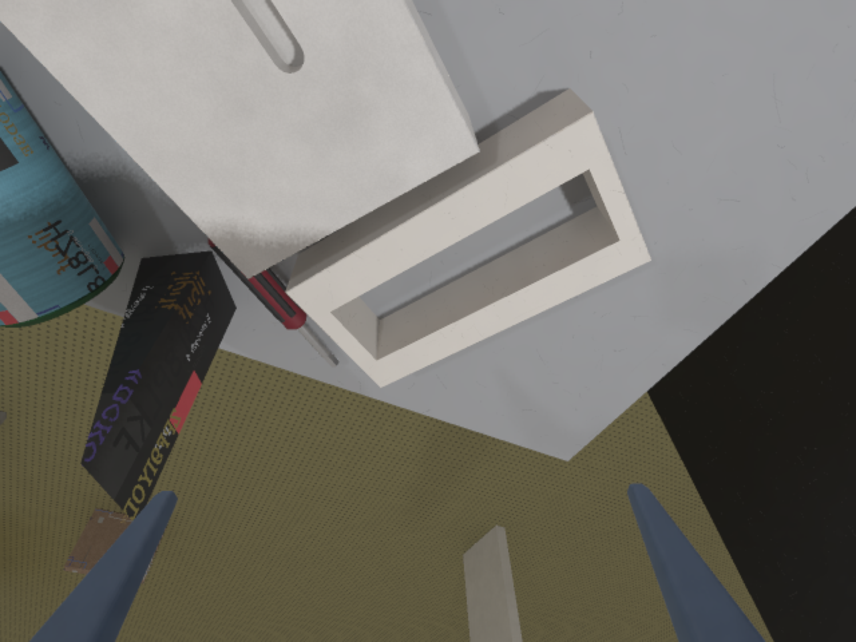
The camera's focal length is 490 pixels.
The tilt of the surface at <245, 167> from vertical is 90 deg.
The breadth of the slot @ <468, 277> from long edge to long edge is 4 cm.
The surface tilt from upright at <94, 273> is 19 deg.
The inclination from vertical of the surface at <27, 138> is 5 deg.
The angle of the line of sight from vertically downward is 39 deg.
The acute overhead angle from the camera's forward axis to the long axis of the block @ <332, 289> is 60 deg.
